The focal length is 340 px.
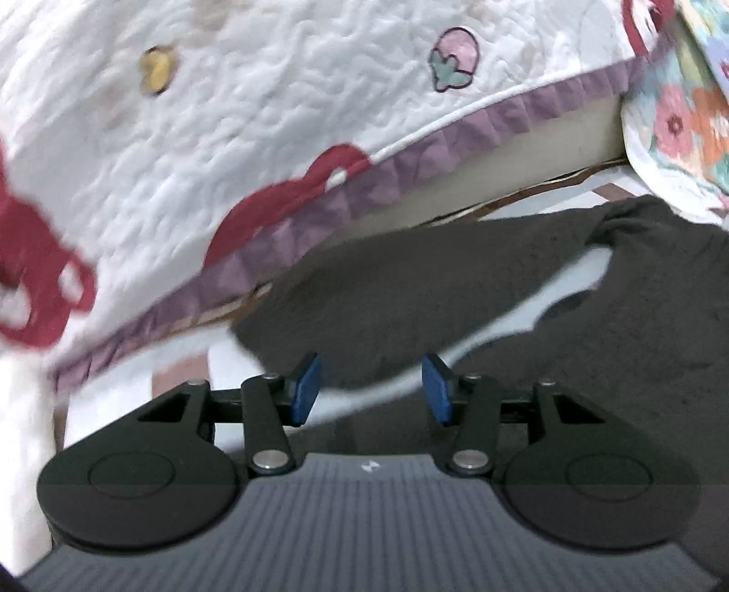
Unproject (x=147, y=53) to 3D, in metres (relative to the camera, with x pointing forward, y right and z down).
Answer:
(0.186, -0.179, -0.188)

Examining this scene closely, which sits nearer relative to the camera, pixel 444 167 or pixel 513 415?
pixel 513 415

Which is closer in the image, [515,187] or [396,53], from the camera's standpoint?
[396,53]

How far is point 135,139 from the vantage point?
0.221 m

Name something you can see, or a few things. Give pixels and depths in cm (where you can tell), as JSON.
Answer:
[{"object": "checked bed sheet", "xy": [182, 369], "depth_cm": 27.6}, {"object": "dark knitted sweater", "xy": [456, 292], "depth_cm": 28.3}, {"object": "flowered cloth", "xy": [675, 123]}, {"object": "white quilt", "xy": [274, 114], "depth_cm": 25.7}]

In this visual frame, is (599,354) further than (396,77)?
No

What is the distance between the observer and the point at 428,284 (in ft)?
0.961

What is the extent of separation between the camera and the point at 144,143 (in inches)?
8.94

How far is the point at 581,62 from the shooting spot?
1.020ft

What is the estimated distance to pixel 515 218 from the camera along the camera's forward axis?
34.2 cm

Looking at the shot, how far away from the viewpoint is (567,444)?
0.059 m

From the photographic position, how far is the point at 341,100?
272mm

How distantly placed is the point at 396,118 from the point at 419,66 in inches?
2.31

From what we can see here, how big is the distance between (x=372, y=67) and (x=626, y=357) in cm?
32.4

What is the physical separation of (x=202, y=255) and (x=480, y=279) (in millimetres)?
257

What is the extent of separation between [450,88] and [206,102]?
232 millimetres

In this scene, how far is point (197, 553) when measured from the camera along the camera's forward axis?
0.035 m

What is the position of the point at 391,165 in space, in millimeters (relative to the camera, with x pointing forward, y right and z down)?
(324, 22, -117)
